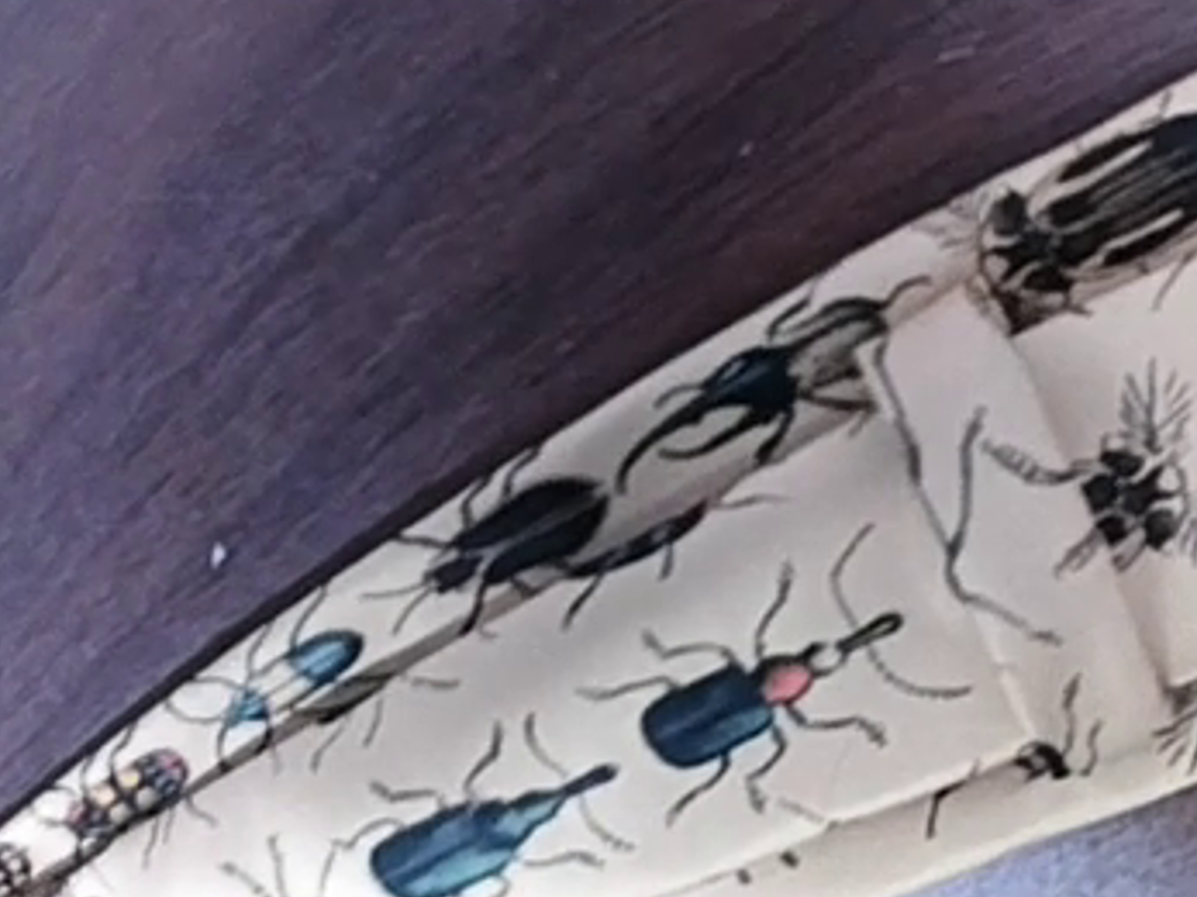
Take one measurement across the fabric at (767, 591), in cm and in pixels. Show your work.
Physical span ≈ 6.1 cm
Edge pixels: (662, 374), (913, 889)
Span in the image = sqrt((913 - 662)^2 + (889 - 374)^2) = 573 px
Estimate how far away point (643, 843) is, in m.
0.120
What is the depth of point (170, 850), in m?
0.139
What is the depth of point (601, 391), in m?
0.123
